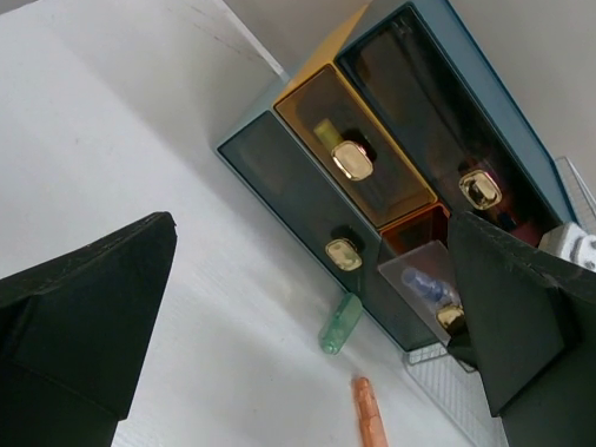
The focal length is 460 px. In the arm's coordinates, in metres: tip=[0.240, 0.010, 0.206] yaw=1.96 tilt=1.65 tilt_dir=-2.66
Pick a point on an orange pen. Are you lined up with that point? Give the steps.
Orange pen: at (371, 424)
Going straight down, the gripper lands at: (28, 386)
Offset right in the picture ≈ 0.294 m
Offset up in the picture ≈ 0.047 m, ignoring height (the point only appears below the landing spot because of the viewpoint)
Picture right, in the arm's axes = (cos(yaw), sin(yaw)) = (cos(1.96), sin(1.96)) = (-0.379, 0.925)
Picture up, in the arm's axes = (-sin(yaw), cos(yaw)) = (-0.925, -0.379)
Move = offset right · picture right + offset up · picture up = 0.294 · (-0.379, 0.925) + 0.047 · (-0.925, -0.379) = (-0.155, 0.254) m
Target = tip + move = (0.240, 0.010) + (-0.155, 0.254) = (0.085, 0.264) m
Length of the move = √((-0.155)² + 0.254²) = 0.298 m
Lined up (within 0.02 m)? 0.298 ≥ 0.02, so no
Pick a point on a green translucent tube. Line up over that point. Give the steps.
Green translucent tube: at (348, 314)
Going straight down, the gripper lands at: (28, 386)
Offset right in the picture ≈ 0.263 m
Offset up in the picture ≈ 0.146 m
Picture right, in the arm's axes = (cos(yaw), sin(yaw)) = (cos(1.96), sin(1.96)) = (-0.379, 0.925)
Picture up, in the arm's axes = (-sin(yaw), cos(yaw)) = (-0.925, -0.379)
Move = offset right · picture right + offset up · picture up = 0.263 · (-0.379, 0.925) + 0.146 · (-0.925, -0.379) = (-0.235, 0.188) m
Target = tip + move = (0.240, 0.010) + (-0.235, 0.188) = (0.005, 0.198) m
Length of the move = √((-0.235)² + 0.188²) = 0.301 m
Lined up before moving (within 0.02 m)? 0.301 ≥ 0.02, so no
